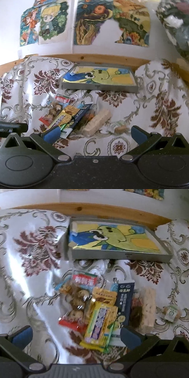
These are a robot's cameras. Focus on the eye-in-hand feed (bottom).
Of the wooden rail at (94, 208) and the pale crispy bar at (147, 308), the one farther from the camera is the wooden rail.
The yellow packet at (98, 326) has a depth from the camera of 269 mm.
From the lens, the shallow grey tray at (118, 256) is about 402 mm away.
